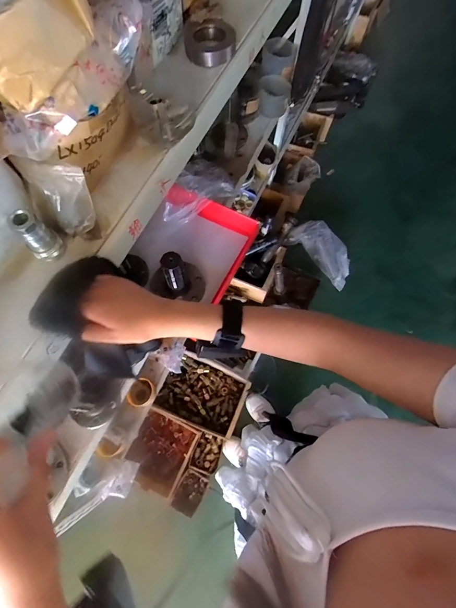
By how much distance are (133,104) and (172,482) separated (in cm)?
119.6

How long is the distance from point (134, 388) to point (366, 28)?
8.022 feet

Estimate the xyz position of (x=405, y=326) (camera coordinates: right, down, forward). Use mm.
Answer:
(824, 105, 1412)

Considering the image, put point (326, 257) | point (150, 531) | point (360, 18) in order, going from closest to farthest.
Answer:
point (150, 531)
point (326, 257)
point (360, 18)

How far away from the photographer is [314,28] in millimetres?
888

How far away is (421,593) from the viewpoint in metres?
0.157

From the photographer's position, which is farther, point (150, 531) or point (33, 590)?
point (150, 531)

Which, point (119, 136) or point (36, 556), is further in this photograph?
point (119, 136)

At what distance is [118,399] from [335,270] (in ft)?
4.039

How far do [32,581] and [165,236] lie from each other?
686 mm

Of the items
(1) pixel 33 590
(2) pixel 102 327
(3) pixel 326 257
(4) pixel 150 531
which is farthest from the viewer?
(3) pixel 326 257

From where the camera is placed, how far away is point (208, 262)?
826mm

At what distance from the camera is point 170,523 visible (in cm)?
107.9

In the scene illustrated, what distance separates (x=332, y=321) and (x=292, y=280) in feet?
3.793

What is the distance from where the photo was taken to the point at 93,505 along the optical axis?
2.884 feet

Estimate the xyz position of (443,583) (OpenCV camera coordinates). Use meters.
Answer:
(0.109, 0.142, 0.154)

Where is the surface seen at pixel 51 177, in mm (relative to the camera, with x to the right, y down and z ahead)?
(-194, -140, 335)

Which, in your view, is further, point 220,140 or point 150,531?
point 150,531

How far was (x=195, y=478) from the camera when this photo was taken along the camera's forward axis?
1.173 m

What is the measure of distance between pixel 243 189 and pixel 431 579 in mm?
1265

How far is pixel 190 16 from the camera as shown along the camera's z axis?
1.696 feet

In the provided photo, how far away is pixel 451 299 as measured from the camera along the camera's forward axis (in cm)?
123.1

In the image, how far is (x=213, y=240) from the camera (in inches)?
31.86
